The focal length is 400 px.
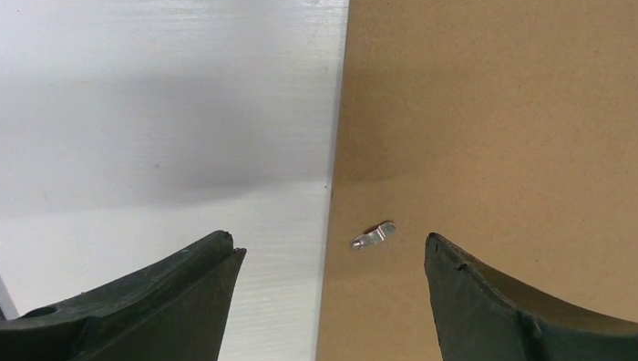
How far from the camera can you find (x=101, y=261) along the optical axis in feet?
0.589

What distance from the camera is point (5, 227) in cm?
16.7

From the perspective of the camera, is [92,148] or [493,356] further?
[92,148]

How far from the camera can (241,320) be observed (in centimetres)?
20.6

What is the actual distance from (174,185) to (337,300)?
3.99 inches

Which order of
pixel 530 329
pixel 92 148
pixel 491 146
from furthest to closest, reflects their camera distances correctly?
pixel 491 146
pixel 92 148
pixel 530 329

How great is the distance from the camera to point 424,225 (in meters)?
0.193

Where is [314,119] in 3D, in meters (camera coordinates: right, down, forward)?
(-0.001, -0.025, 0.162)

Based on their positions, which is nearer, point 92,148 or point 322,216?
point 92,148

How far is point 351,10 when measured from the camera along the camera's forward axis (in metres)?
0.145

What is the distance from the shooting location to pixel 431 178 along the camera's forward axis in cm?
18.1

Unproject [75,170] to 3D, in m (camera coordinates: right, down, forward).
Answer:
(-0.096, -0.004, 0.160)

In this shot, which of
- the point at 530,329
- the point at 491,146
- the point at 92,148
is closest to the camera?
the point at 530,329

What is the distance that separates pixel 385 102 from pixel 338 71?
2.3 cm

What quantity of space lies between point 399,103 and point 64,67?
0.124 meters

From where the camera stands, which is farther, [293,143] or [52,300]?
[52,300]

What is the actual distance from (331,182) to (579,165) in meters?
0.125

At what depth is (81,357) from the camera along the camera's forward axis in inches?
2.53

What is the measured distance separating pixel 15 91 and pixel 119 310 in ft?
0.367

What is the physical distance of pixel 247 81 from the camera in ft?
0.499

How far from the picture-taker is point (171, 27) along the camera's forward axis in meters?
0.141

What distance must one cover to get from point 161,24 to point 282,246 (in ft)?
0.342

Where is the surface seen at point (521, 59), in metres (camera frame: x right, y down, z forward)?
(0.085, -0.050, 0.161)
